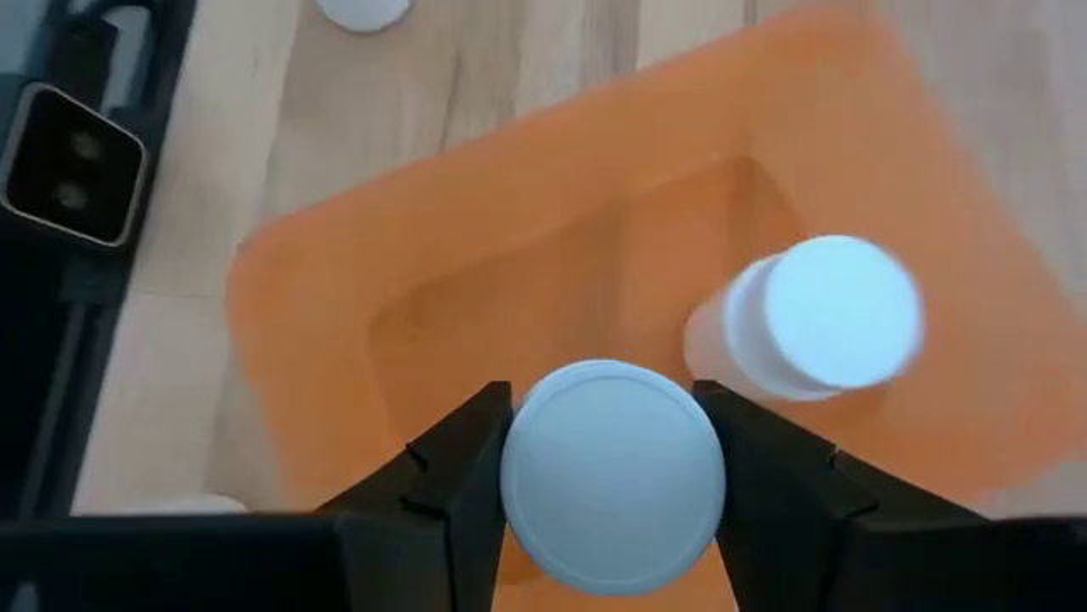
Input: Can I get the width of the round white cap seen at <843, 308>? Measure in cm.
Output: Looks like 3.7 centimeters.
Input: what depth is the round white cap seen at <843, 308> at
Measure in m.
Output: The camera is 0.126 meters from the round white cap seen at <843, 308>.
